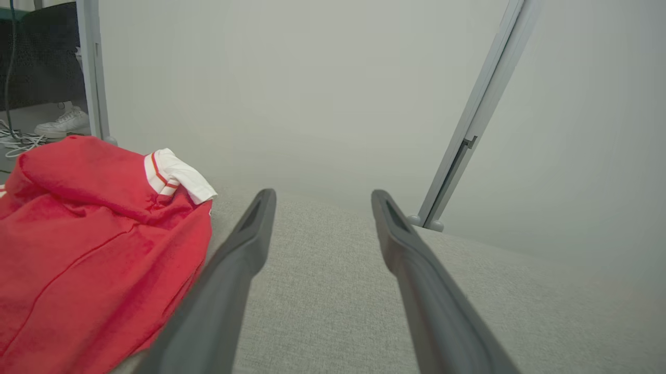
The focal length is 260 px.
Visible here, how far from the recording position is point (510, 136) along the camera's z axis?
0.62 metres

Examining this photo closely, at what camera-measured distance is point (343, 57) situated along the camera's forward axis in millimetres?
600

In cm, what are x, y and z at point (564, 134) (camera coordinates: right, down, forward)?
(57.5, -11.8, 60.5)

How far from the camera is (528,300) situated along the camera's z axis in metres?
0.33

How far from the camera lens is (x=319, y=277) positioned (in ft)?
0.94

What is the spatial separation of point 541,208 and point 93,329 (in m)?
0.91

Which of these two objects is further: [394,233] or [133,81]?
[133,81]

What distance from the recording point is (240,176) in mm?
761

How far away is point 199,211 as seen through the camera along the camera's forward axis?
0.884 feet

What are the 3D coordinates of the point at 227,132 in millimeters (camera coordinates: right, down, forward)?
(-294, -138, 714)

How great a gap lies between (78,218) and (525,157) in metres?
0.84

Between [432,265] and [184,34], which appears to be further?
[184,34]

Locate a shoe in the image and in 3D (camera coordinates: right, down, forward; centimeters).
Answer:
[60,123], at (-120.0, -25.8, 106.0)

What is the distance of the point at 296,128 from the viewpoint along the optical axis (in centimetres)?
68.5

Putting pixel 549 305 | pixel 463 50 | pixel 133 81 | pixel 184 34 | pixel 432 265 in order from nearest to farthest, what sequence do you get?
1. pixel 432 265
2. pixel 549 305
3. pixel 463 50
4. pixel 184 34
5. pixel 133 81

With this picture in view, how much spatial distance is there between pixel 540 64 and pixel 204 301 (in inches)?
30.09

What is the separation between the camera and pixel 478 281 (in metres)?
0.34

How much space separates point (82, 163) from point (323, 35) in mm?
525
